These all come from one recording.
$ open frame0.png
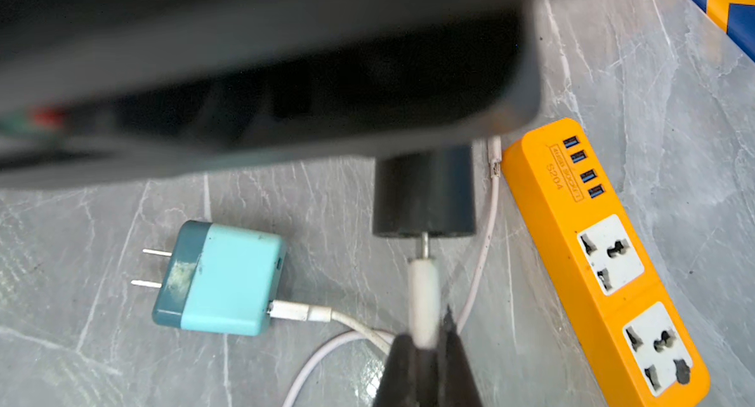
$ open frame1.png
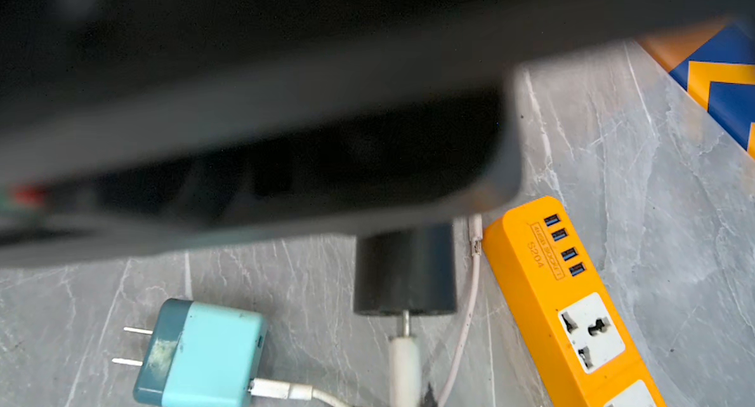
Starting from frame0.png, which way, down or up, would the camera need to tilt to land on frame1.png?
Up

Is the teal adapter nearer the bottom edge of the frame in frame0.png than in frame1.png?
No

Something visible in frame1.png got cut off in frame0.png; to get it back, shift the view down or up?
Up

